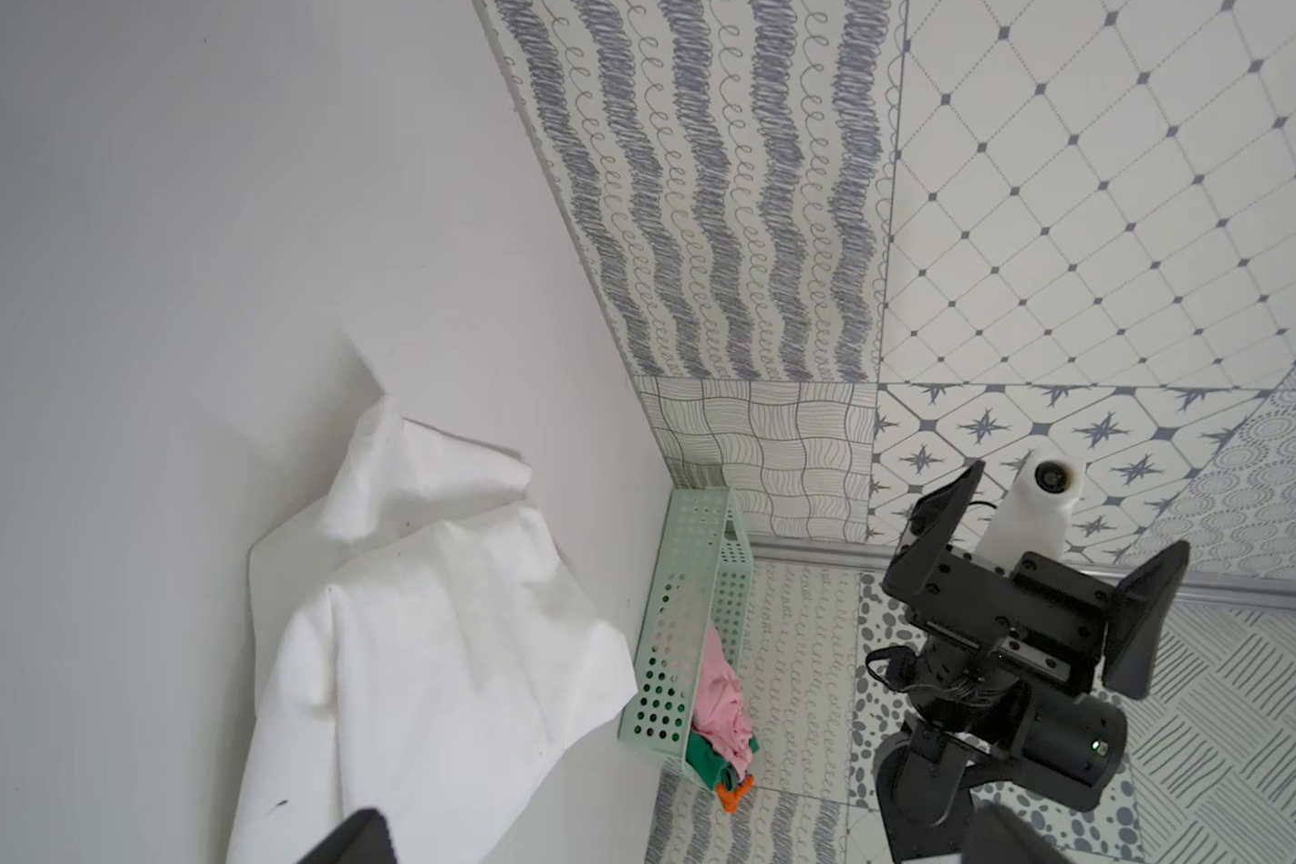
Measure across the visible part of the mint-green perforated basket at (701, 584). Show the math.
True span ≈ 32.1 cm
Edge pixels: (664, 763), (725, 489)
Span in pixels = √((725 - 664)² + (763 - 489)²) = 281 px
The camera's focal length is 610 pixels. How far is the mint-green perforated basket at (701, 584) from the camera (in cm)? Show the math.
Depth = focal length × true span / span in pixels = 610 × 32.1 / 281 = 69.7 cm
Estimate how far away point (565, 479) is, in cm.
52.4
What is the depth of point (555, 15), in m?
0.411
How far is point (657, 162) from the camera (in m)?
0.484
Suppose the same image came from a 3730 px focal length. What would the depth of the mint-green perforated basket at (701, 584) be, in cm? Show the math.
Depth = focal length × true span / span in pixels = 3730 × 32.1 / 281 = 426.1 cm
